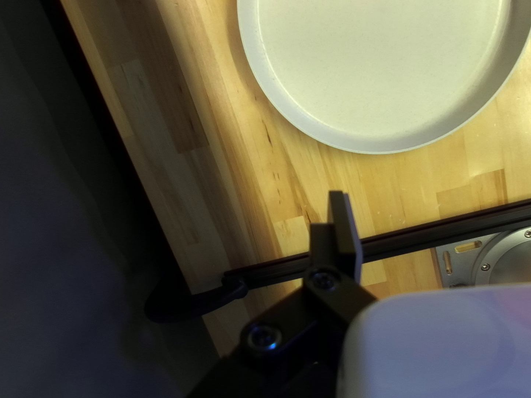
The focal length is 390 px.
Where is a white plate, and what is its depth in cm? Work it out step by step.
Location: (379, 71)
Endpoints: (255, 76), (507, 76)
Size in pixels = 507 − 255 = 252 px
Actual size ≈ 22.5 cm
Depth = focal length × actual size / size in pixels = 390 × 22.5 / 252 = 34.8 cm
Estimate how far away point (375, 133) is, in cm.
38.1
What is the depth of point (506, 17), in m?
0.343
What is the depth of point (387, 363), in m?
0.067
